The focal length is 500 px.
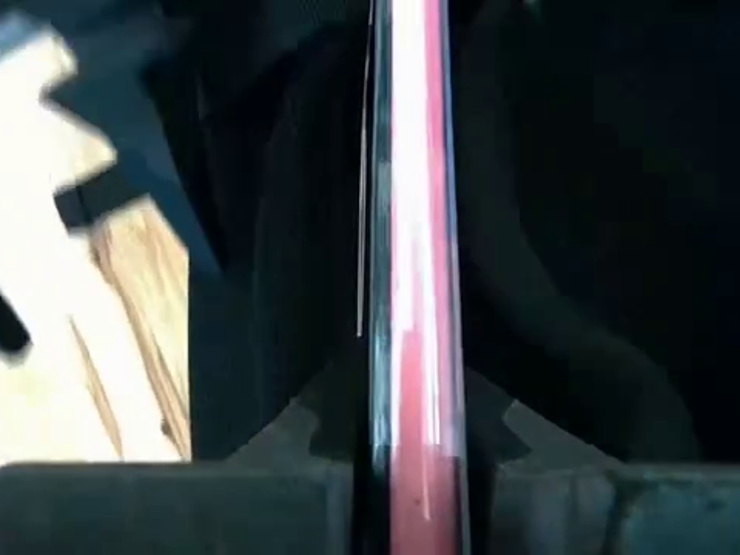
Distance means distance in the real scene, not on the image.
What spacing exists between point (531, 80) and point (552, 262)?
0.270 feet

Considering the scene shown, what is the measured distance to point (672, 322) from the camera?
21.4cm

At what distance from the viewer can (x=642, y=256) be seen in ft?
0.713

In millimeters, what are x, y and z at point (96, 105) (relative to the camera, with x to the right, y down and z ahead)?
(-63, -40, 112)

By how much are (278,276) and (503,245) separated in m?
0.097

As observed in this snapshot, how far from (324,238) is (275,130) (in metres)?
0.053

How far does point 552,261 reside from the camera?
0.711 feet

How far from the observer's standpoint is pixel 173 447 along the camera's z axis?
0.874 ft

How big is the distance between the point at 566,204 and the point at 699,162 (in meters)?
0.059

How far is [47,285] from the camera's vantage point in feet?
0.875

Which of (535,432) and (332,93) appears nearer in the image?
(535,432)

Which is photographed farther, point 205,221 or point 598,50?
point 598,50

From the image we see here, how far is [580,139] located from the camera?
0.732 ft

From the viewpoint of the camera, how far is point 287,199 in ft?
0.708

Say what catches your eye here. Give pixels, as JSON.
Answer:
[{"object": "thin glossy red stick", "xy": [412, 232]}]

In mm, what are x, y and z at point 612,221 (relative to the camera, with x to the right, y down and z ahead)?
(104, -24, 219)

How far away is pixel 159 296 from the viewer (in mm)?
267

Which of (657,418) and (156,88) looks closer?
(156,88)
